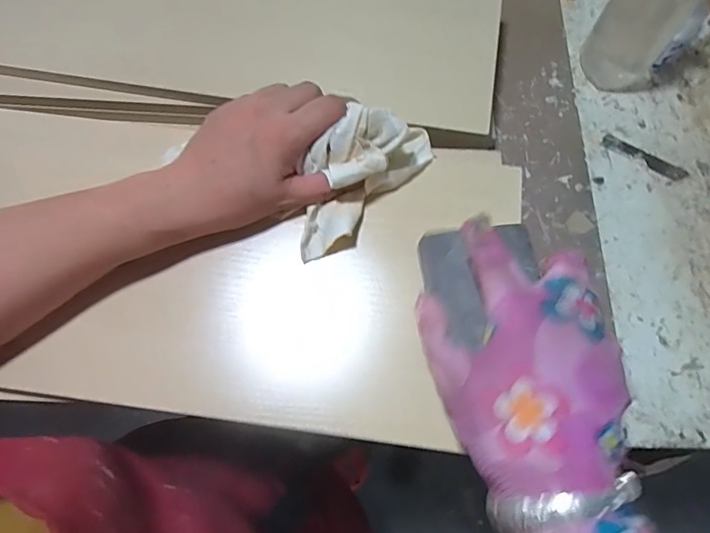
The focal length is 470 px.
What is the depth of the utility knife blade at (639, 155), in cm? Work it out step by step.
Endpoints: (602, 138), (685, 178)
Physical span ≈ 9.8 cm
Span in the image = √((685 - 602)² + (178 - 138)²) = 92 px
Depth = focal length · physical span / span in the image = 470 · 9.8 / 92 = 50.1 cm
